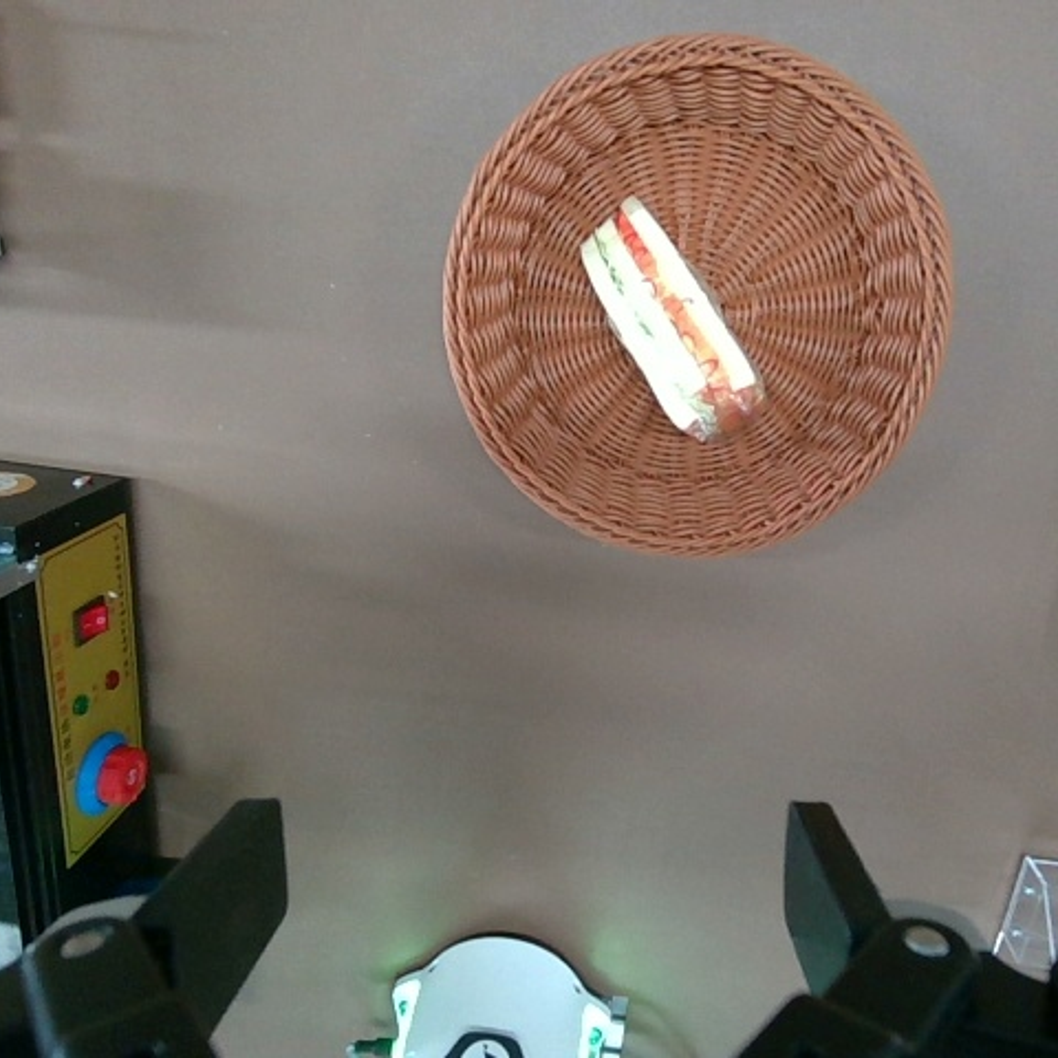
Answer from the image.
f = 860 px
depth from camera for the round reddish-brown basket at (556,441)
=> Looks like 55.8 cm.
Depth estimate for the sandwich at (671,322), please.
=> Looks like 45.8 cm.
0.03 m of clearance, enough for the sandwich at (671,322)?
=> no
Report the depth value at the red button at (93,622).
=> About 57.9 cm from the camera.
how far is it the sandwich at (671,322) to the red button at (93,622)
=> About 43.8 cm apart.
